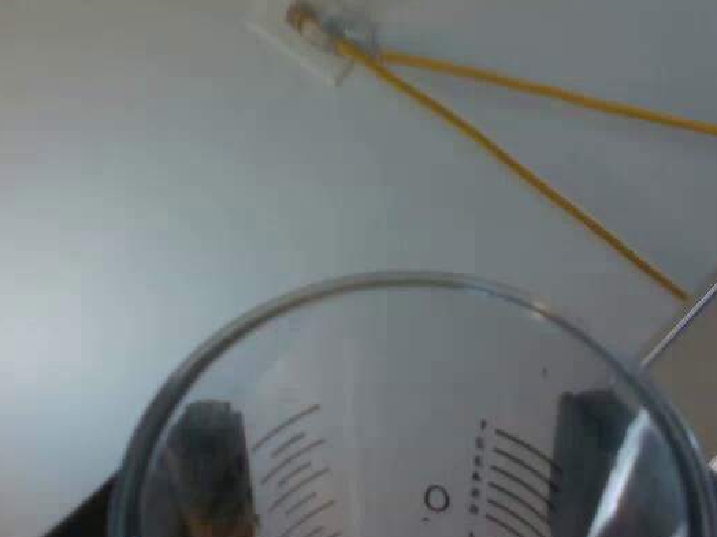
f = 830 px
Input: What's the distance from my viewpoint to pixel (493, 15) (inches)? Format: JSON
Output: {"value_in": 36.4}
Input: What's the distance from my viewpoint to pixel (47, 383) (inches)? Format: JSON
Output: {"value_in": 40.1}
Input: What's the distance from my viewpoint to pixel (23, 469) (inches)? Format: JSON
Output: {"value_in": 41.4}
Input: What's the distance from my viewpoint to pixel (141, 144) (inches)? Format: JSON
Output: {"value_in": 36.8}
